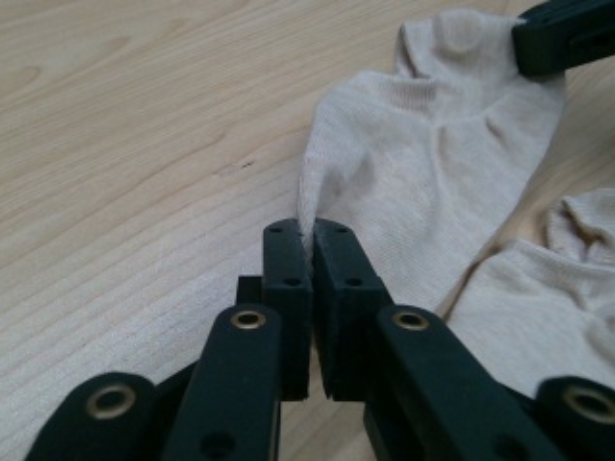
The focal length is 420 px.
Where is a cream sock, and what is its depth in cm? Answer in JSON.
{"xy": [431, 133], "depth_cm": 17.7}
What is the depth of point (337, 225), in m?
0.11
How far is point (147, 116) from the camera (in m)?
0.20
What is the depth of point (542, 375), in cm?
11.7
